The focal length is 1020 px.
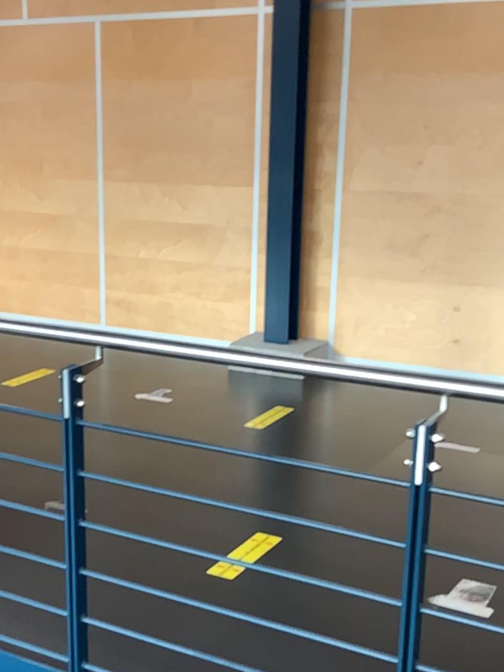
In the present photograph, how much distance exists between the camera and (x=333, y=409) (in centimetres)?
479

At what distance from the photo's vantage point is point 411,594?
2.14m

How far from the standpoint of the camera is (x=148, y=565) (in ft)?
11.1

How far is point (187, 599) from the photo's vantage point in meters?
3.16

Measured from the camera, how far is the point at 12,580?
10.7 feet
